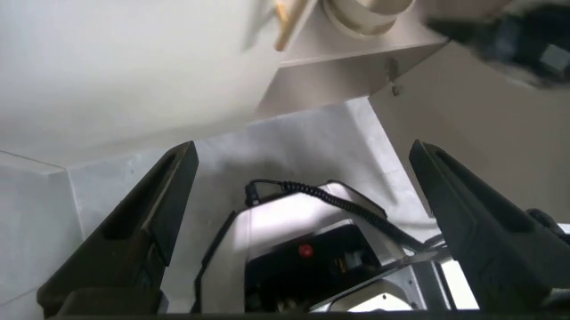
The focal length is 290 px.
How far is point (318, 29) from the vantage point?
18.49 inches

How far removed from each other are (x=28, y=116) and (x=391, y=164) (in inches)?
36.17

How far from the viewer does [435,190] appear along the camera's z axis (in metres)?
0.11

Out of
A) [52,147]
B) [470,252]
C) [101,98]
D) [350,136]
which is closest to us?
[470,252]

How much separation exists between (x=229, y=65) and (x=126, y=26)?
0.454 ft

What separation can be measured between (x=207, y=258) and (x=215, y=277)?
4.3 centimetres

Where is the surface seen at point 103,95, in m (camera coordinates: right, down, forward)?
(-0.218, -0.082, 0.348)

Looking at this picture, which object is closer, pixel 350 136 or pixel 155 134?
pixel 155 134

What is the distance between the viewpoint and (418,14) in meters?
0.53

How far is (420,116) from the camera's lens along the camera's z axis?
2.324ft

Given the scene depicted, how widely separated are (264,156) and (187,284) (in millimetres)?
401

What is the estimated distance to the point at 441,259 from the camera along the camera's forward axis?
440 mm

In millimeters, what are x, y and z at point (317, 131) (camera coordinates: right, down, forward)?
(98, -99, 888)

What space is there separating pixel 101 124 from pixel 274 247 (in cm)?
38.2

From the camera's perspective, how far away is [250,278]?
58.4cm

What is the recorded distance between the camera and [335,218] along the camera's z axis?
64.4 cm

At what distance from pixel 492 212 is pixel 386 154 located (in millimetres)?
927

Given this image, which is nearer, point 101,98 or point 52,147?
point 101,98

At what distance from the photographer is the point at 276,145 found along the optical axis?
33.41 inches

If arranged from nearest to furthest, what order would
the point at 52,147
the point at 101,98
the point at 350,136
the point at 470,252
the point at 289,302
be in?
1. the point at 470,252
2. the point at 101,98
3. the point at 52,147
4. the point at 289,302
5. the point at 350,136

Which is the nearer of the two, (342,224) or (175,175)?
(175,175)

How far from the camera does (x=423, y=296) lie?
44.6cm

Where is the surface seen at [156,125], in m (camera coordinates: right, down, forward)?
(-0.228, -0.067, 0.513)
